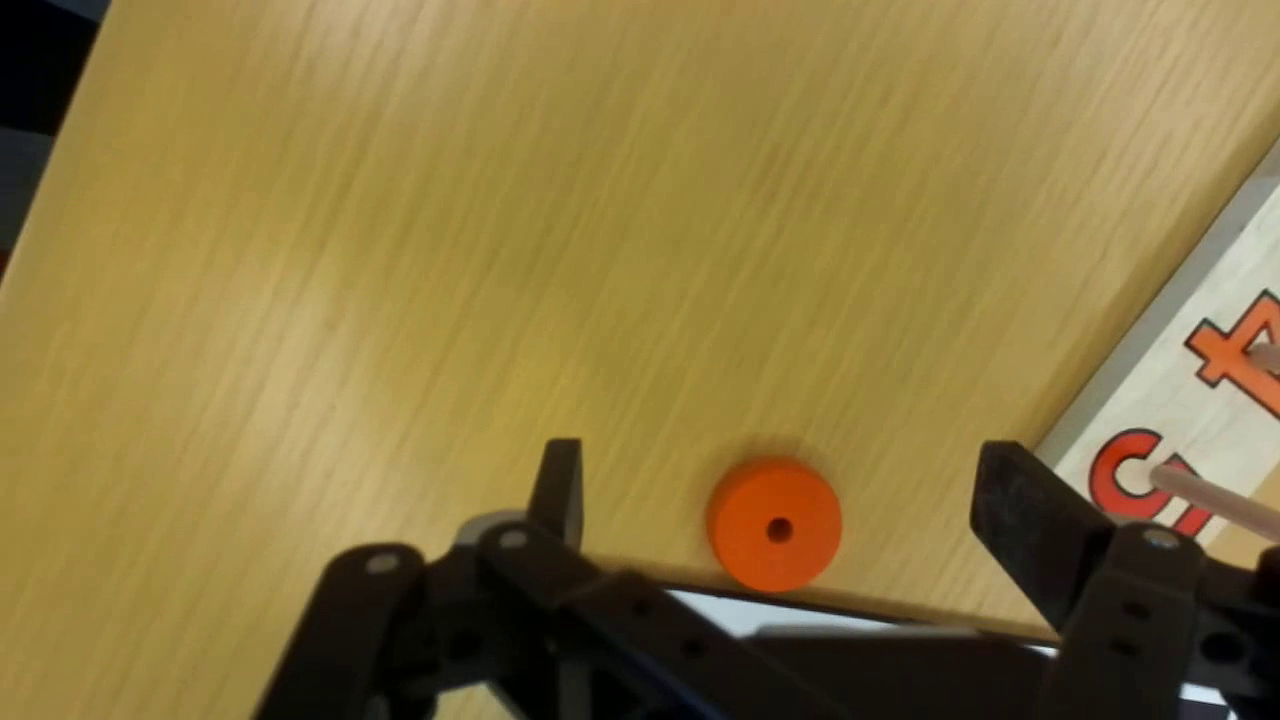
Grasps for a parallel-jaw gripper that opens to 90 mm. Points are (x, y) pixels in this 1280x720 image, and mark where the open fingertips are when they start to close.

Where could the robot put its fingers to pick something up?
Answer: [[657, 504], [877, 538]]

